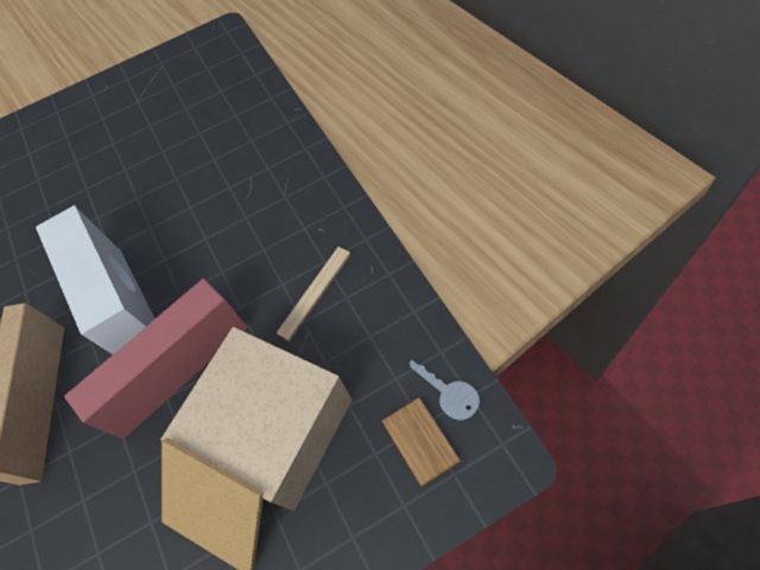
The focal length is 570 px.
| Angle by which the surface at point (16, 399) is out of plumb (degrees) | 0 |
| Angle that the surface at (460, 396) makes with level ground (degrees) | 0 |
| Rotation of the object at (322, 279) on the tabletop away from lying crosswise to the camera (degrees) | 58 |
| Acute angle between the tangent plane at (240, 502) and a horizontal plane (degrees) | 52 |
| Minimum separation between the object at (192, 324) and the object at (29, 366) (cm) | 4.4 |
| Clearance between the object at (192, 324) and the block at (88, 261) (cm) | 1.2 |
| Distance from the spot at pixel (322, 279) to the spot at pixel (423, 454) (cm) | 16.0 |
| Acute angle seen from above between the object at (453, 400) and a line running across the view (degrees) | 51 |
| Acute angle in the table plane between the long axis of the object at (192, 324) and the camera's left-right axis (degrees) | 45 |
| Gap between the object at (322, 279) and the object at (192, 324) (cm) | 2.6 |
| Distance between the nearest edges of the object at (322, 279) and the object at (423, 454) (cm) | 9.8 |
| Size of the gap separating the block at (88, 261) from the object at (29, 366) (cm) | 3.5 |
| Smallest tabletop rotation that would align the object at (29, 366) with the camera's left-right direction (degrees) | 83 |
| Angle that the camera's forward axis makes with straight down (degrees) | 28 |
